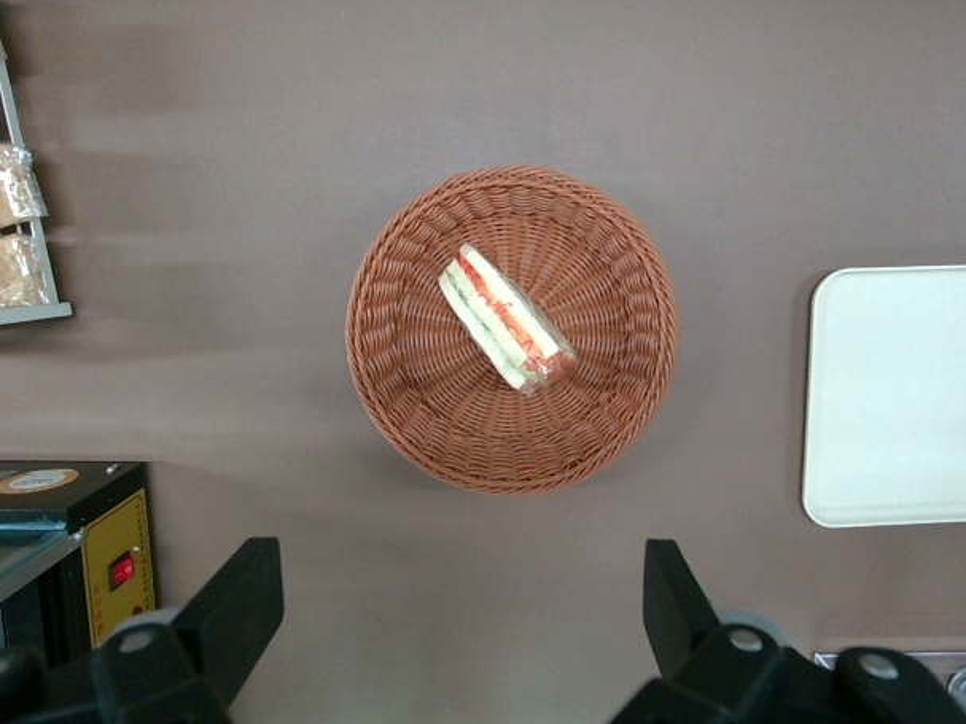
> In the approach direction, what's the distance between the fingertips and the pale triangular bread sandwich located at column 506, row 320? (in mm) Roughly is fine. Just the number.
343
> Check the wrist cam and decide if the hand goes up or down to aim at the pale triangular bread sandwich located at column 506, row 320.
up
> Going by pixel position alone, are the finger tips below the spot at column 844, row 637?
no
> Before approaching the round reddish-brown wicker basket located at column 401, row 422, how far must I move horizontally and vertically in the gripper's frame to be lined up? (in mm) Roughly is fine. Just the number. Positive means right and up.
(-89, -81)
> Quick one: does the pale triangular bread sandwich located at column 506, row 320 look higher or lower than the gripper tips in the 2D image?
higher
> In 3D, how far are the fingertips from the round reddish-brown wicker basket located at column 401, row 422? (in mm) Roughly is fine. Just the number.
417
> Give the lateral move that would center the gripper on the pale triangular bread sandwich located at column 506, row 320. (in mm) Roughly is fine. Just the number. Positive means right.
9
